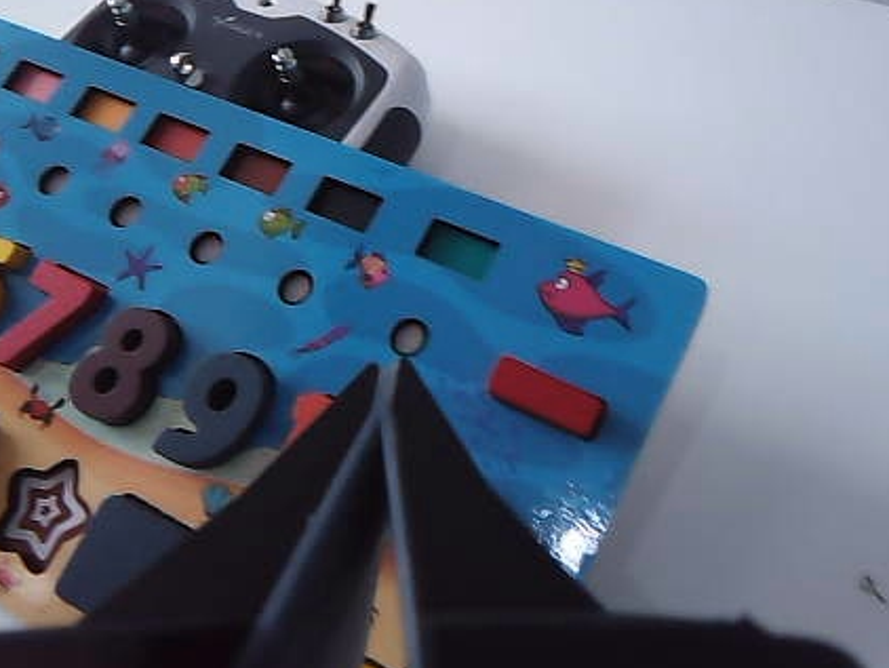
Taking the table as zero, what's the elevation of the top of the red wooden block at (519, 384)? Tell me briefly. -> Its top is 6.3 centimetres up.
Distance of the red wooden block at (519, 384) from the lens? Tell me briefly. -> Approximately 27.4 centimetres.
